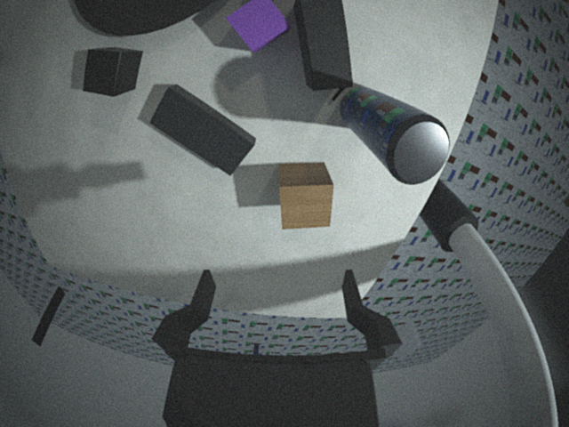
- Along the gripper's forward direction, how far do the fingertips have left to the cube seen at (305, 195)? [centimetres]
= 11.8
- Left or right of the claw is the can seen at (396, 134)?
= right
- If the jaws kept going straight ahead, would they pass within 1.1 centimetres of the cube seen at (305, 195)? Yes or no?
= no
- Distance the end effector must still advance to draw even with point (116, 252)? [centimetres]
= 15.5
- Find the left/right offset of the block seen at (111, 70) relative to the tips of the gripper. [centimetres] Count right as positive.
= -16.7
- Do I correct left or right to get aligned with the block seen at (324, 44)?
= right
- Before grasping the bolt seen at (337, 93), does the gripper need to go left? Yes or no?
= no
